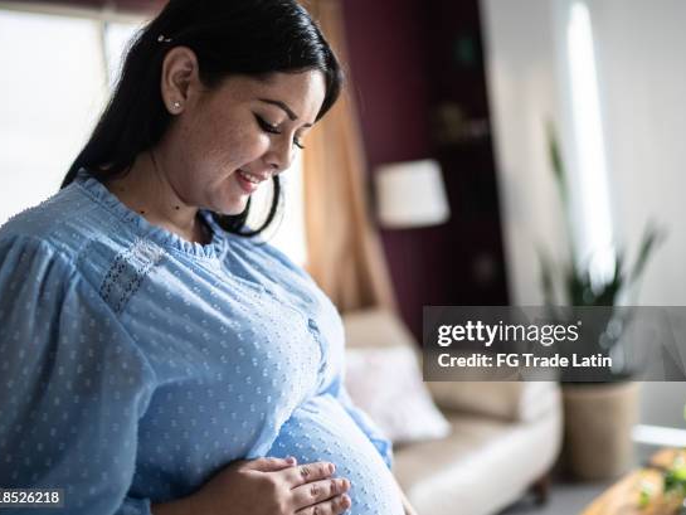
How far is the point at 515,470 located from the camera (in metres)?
2.33

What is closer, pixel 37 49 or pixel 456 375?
pixel 37 49

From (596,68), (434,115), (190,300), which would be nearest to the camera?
(190,300)

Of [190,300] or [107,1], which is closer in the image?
[190,300]

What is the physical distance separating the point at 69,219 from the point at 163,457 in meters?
0.26

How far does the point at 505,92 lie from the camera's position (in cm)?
324

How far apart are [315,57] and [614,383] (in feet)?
7.60

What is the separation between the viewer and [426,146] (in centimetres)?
368

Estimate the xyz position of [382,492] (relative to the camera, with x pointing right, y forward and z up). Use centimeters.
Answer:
(5, 91, -30)

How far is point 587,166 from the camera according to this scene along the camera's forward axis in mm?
3179

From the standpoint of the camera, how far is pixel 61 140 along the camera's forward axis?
2.28 metres

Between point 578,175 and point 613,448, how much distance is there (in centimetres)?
118

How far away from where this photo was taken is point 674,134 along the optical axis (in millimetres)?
2896

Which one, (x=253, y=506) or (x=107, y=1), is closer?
(x=253, y=506)

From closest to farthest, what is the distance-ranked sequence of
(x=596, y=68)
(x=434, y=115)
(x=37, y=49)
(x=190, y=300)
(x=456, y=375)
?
(x=190, y=300) → (x=37, y=49) → (x=456, y=375) → (x=596, y=68) → (x=434, y=115)

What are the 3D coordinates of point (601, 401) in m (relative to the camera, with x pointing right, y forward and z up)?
(0.97, 2.65, -0.54)

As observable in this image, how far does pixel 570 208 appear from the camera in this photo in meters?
3.10

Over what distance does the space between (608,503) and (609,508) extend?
3cm

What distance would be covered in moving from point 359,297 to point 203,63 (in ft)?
7.78

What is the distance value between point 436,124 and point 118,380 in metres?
3.16

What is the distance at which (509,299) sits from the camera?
11.5ft

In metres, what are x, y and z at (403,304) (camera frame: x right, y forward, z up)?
(0.30, 3.56, -0.23)

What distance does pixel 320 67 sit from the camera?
848mm
